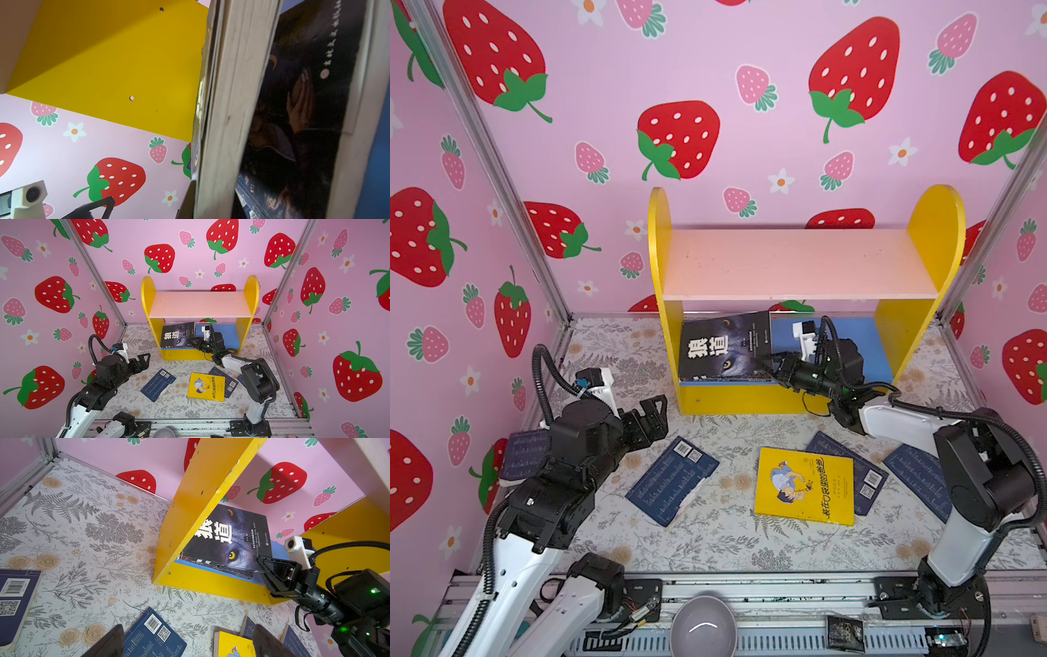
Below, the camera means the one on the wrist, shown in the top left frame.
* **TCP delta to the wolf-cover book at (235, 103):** right 0.3 inches, up 2.3 inches and back 0.5 inches
